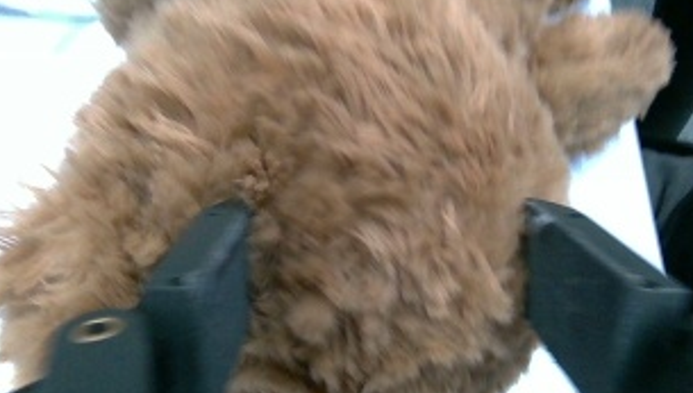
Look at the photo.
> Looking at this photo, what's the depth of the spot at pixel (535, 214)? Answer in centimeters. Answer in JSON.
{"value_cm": 9.1}
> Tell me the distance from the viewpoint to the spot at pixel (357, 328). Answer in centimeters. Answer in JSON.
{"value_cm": 8.6}
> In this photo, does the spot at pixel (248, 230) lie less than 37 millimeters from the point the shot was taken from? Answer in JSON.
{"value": false}
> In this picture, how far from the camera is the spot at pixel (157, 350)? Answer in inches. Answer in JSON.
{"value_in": 2.6}
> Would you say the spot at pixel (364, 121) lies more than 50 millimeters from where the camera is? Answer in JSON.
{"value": true}
